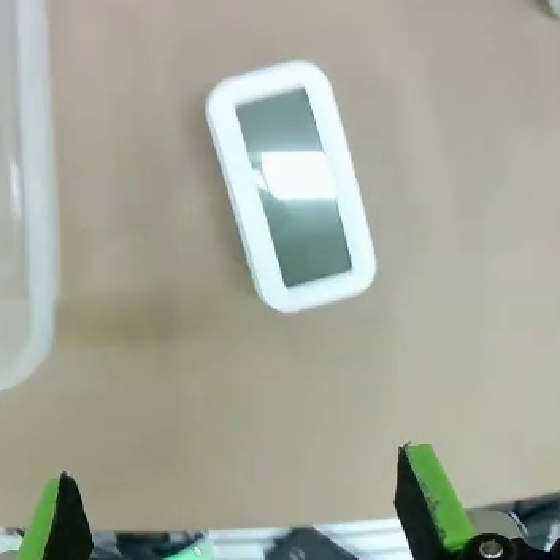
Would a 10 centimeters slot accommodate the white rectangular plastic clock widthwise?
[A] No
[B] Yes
[B] Yes
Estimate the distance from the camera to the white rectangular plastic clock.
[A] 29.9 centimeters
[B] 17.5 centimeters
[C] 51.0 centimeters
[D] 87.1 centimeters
[A] 29.9 centimeters
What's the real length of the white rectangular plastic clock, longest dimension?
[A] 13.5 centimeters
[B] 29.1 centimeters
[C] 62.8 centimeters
[A] 13.5 centimeters
